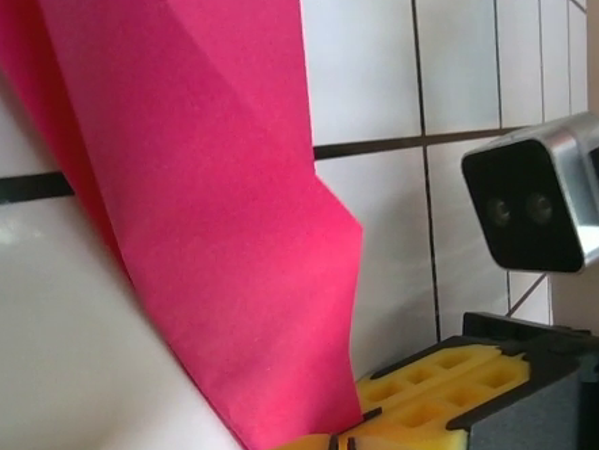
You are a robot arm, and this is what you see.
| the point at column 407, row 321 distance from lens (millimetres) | 188 |
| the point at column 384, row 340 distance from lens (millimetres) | 174 |
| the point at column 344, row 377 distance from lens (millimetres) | 134 |
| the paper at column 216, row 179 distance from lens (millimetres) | 107 |
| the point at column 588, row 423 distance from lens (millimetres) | 131 |
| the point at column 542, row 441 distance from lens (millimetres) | 121 |
